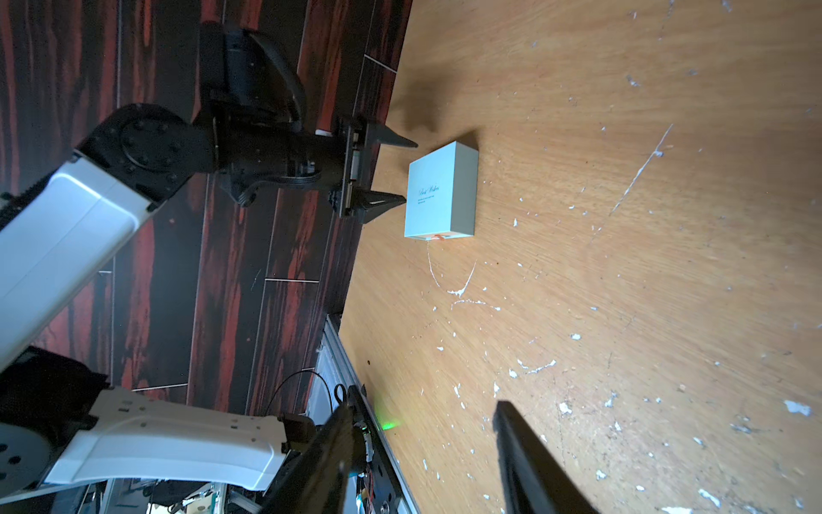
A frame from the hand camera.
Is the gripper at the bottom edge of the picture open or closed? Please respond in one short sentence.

The gripper at the bottom edge is open.

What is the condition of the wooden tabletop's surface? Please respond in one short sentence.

The tabletop's surface is scratched and chipped.

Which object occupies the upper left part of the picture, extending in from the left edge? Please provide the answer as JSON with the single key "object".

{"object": "robotic arm"}

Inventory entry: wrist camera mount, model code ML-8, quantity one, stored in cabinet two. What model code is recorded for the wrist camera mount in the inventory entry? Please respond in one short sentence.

The recorded model code is ML-8.

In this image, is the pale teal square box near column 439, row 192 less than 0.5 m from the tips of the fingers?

Yes.

